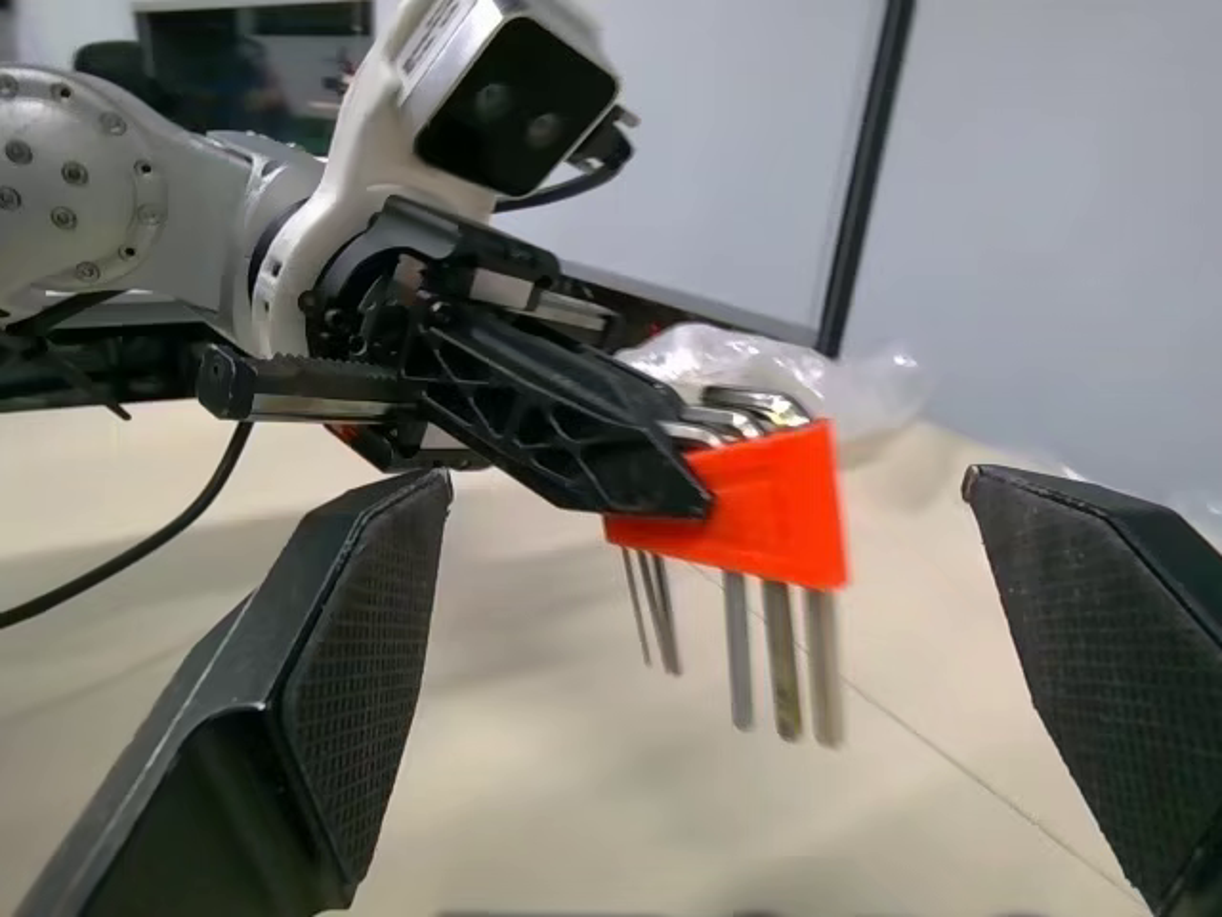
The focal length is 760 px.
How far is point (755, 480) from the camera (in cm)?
12.2
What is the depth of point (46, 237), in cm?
17.9
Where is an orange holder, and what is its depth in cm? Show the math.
Pixel: (770, 526)
Endpoints: (606, 530), (837, 504)
Span in the image = sqrt((837 - 606)^2 + (530 - 504)^2) = 232 px
True span: about 4.0 cm
Distance = focal length * true span / span in the image = 760 * 4.0 / 232 = 13.1 cm
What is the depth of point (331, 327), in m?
0.17
